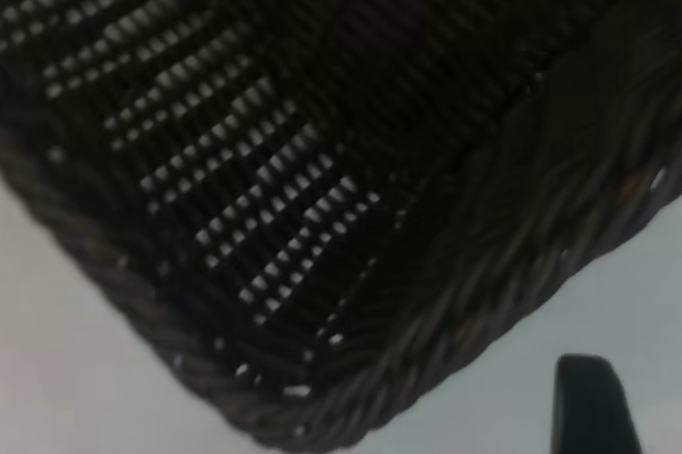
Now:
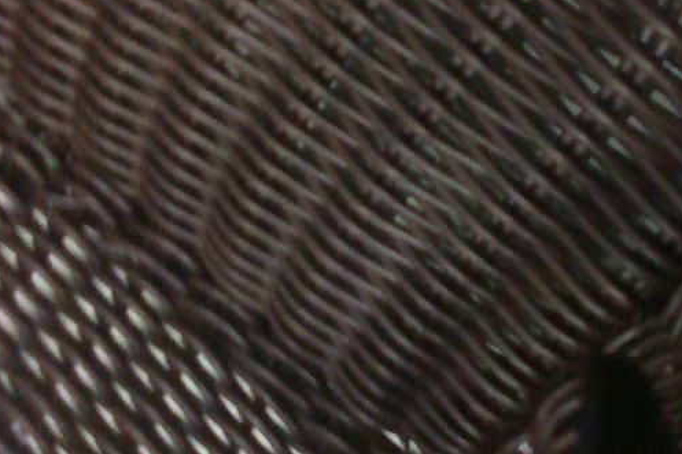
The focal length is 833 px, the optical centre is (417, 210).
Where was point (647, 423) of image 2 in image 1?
on the gripper
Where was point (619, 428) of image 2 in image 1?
on the gripper
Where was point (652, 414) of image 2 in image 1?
on the gripper
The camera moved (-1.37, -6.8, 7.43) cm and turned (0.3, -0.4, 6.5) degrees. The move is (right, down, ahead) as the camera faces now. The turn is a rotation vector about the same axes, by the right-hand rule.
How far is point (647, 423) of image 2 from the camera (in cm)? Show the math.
Same point in image 1: it moves with the camera, so can't triangulate
Depth by eye ~ 10.4 cm
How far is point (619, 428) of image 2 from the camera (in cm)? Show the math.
Same point in image 1: it moves with the camera, so can't triangulate
Depth by eye ~ 10.3 cm
